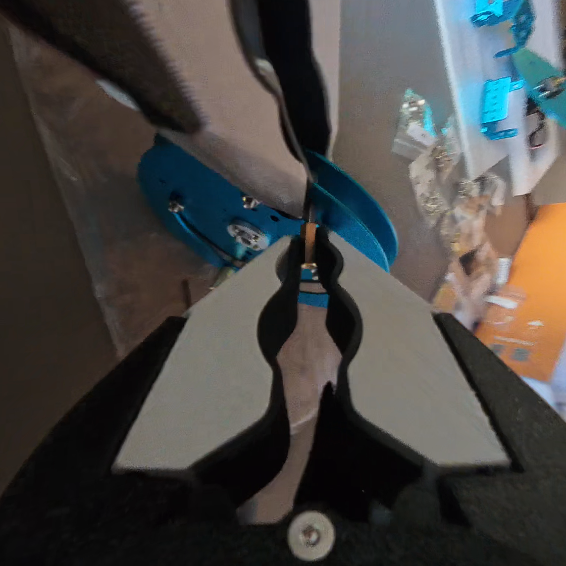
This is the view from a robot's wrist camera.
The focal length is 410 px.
Prompt: Camera distance of the spot at x=83, y=236?
Options: 0.13 metres | 0.20 metres
Response: 0.20 metres

Prompt: Is distance camera to the spot at x=449, y=216 smaller than 1 metre?
Options: Yes | No
Response: Yes

Prompt: Between the spot at x=103, y=187 and the spot at x=309, y=342, which is further from where the shot was taken?
Options: the spot at x=309, y=342 | the spot at x=103, y=187
Response: the spot at x=309, y=342

Prompt: Checking: how far is the spot at x=291, y=29 from my camera right now?
Options: 0.20 metres | 0.37 metres | 0.06 metres | 0.11 metres
Response: 0.11 metres

Prompt: Looking at this photo, what's the depth of the spot at x=175, y=293?
Options: 0.04 metres | 0.07 metres | 0.12 metres | 0.23 metres
Response: 0.23 metres

